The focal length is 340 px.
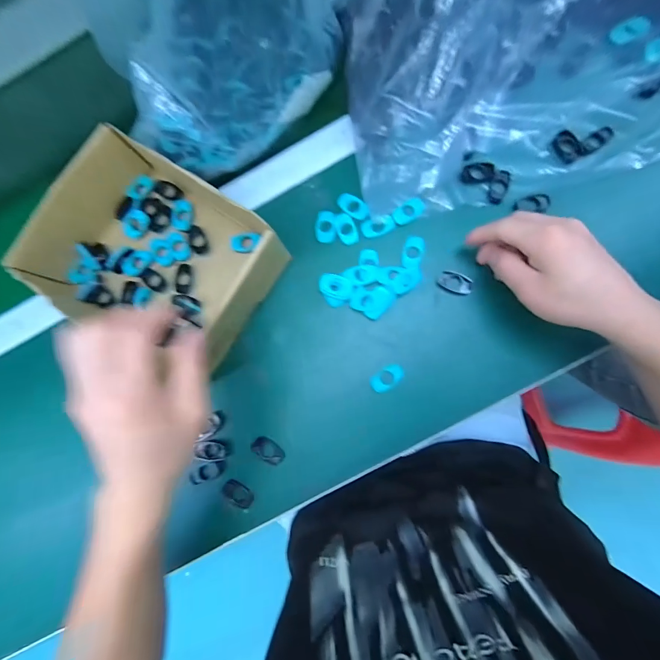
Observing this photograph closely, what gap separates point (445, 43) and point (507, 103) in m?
0.099

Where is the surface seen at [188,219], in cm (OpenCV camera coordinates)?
(-15.4, -12.0, 37.3)

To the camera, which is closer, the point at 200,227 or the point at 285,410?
the point at 200,227

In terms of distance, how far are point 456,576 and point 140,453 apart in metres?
0.264

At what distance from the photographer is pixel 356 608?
29.5 centimetres

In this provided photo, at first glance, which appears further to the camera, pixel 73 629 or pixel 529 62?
pixel 529 62

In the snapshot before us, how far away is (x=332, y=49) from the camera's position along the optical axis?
1.165 feet

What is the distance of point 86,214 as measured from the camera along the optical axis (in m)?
0.363

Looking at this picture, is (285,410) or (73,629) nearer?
(73,629)

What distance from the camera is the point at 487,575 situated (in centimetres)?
27.0

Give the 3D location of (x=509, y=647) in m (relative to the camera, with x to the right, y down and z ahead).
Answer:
(0.113, 0.200, 0.216)

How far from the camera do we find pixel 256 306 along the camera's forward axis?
1.165ft

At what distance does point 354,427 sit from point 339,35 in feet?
1.407

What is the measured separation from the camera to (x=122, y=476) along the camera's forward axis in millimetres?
212

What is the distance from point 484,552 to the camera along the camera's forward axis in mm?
285

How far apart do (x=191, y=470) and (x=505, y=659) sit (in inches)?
11.45

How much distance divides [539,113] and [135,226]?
0.433m

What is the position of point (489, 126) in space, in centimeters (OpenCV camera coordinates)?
(16.0, -20.5, 34.5)

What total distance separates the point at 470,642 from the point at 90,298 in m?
0.452

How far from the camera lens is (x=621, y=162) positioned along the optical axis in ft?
1.093

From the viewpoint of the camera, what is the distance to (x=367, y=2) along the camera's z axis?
0.330 m
